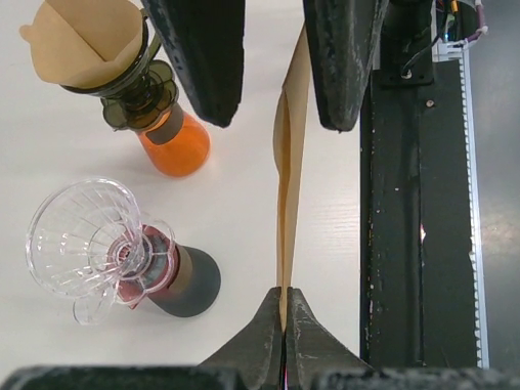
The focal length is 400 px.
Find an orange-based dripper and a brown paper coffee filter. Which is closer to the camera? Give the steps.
Orange-based dripper: pixel (176, 143), depth ≈ 51.4 cm
Brown paper coffee filter: pixel (85, 41), depth ≈ 41.0 cm
Depths: 41.0 < 51.4
Answer: brown paper coffee filter
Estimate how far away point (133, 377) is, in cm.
3.4
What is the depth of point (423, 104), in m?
0.533
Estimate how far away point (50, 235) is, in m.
0.346
